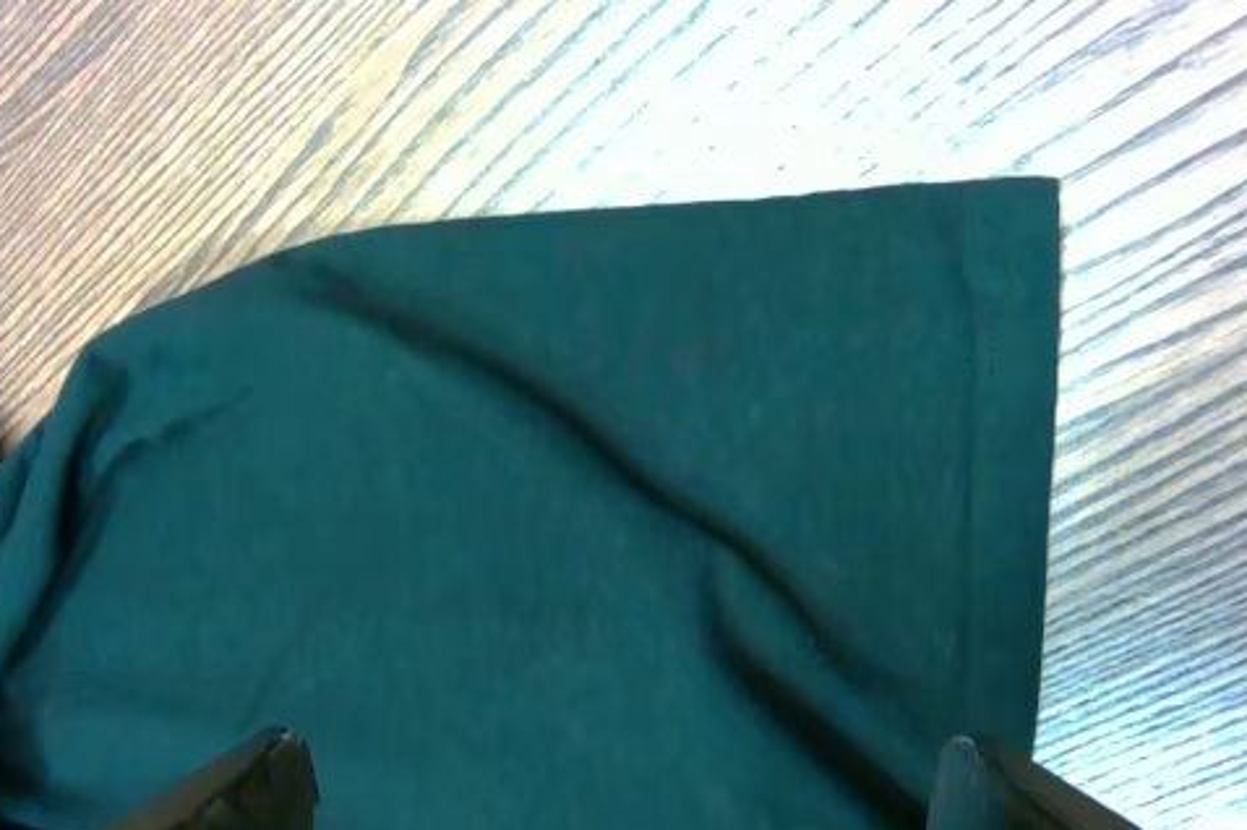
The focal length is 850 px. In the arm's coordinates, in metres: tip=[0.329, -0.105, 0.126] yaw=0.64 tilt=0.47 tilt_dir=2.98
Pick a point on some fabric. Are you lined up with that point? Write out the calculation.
Fabric: pixel (538, 499)
Where the gripper would land: (797, 554)
Offset right in the image: about -0.073 m
Offset up in the image: about 0.011 m
Image right, in the arm's axes = (cos(yaw), sin(yaw)) = (cos(0.64), sin(0.64)) = (0.802, 0.597)
Image up, in the arm's axes = (-sin(yaw), cos(yaw)) = (-0.597, 0.802)
Move = offset right * image right + offset up * image up = -0.073 * (0.802, 0.597) + 0.011 * (-0.597, 0.802) = (-0.065, -0.035) m
Target = tip + move = (0.329, -0.105) + (-0.065, -0.035) = (0.264, -0.140) m
Distance to move = sqrt((-0.065)^2 + (-0.035)^2) = 0.074 m
Lined up (within 0.02 m)? 0.074 >= 0.02, so no
